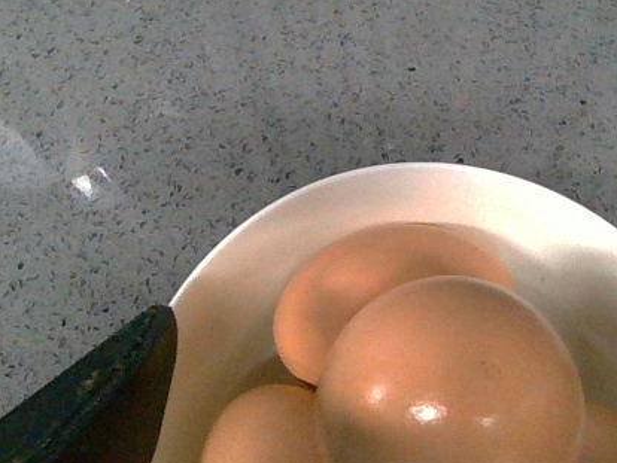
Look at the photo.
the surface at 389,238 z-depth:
131mm
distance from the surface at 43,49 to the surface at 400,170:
171mm
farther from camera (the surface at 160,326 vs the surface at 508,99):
The surface at 508,99
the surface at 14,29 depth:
244mm
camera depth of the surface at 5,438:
72mm
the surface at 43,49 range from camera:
236mm
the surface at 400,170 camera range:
134mm
